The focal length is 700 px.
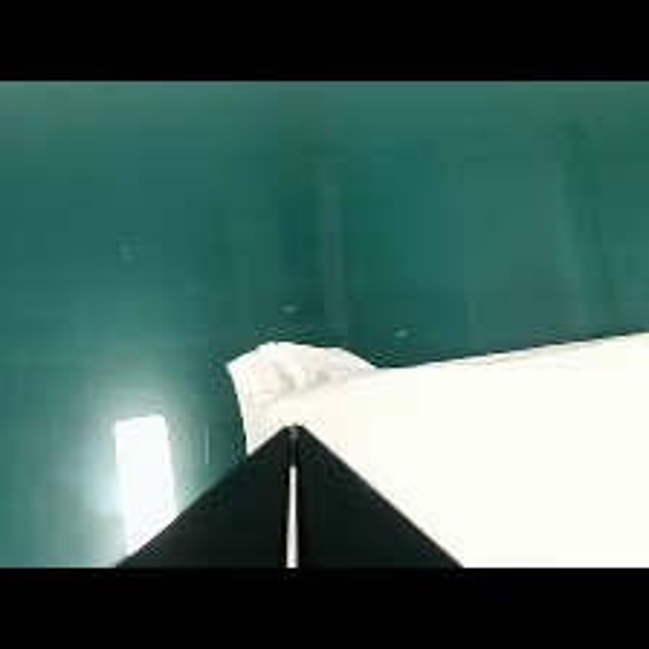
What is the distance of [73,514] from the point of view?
427 millimetres

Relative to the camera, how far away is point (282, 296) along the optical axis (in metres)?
0.47

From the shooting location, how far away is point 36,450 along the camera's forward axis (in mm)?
431

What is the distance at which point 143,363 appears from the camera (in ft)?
1.48

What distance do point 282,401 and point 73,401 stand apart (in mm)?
132

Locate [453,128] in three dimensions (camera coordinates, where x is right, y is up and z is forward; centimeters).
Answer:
(11.0, 15.0, 50.5)

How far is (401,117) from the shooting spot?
50.3cm

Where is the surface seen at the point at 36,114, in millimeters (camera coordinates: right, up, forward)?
(-183, 152, 477)

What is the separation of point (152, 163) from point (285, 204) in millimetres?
95

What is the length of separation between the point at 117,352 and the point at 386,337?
178mm

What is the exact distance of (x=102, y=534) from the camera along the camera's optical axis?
0.43 meters

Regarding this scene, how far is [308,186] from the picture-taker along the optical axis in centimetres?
48.5

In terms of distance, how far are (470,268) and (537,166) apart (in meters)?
0.10

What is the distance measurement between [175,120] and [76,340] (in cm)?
16.9

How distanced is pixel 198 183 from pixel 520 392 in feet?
0.85

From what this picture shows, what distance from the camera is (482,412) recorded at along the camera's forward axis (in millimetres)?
458

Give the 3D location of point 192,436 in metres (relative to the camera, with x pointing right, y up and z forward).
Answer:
(-0.070, -0.064, 0.444)

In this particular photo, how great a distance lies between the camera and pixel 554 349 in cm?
47.8
